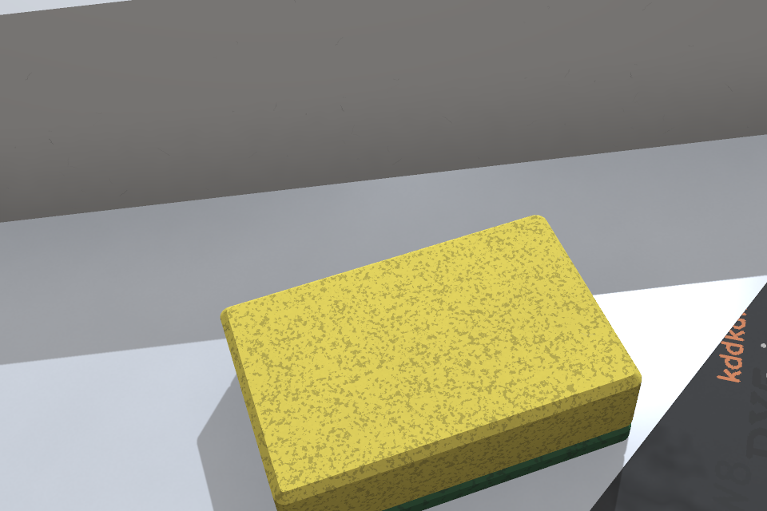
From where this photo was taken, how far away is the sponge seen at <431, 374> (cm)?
23.6
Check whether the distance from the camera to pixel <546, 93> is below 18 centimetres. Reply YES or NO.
NO
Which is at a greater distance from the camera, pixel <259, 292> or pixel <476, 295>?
pixel <259, 292>
